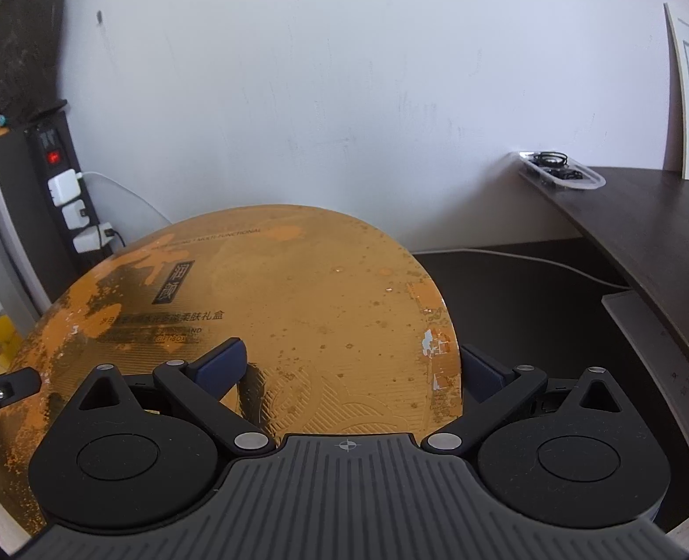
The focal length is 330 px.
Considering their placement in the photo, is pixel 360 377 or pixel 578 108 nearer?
pixel 360 377

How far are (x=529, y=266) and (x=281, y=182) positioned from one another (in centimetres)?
41.5

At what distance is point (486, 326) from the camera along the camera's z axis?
1.262 ft

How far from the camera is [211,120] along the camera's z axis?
1.406ft

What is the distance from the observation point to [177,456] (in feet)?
0.166

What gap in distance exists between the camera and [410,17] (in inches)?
12.76

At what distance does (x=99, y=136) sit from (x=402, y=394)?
65.0 cm

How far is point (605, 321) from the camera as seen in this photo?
0.336m

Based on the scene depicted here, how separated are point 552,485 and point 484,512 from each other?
1.4cm

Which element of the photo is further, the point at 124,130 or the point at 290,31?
the point at 124,130

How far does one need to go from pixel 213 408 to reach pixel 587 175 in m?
0.537

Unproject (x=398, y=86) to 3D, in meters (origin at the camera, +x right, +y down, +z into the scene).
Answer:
(0.072, -0.263, 0.386)

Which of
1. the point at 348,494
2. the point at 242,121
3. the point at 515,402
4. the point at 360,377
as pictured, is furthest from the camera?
the point at 242,121

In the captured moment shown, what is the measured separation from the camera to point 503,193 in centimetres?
45.7

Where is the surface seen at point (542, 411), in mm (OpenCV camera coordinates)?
(57, 39, 77)

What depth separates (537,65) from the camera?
1.097 feet

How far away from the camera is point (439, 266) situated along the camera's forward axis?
0.508m

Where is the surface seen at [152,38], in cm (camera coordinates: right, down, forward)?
(-30.6, -37.6, 34.1)

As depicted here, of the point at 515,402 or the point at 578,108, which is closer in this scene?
the point at 515,402

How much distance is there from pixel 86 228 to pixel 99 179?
0.128m

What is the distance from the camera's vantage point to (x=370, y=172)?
46.3cm

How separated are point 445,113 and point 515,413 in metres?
0.436

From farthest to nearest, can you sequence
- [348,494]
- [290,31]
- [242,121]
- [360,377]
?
[242,121] → [290,31] → [360,377] → [348,494]
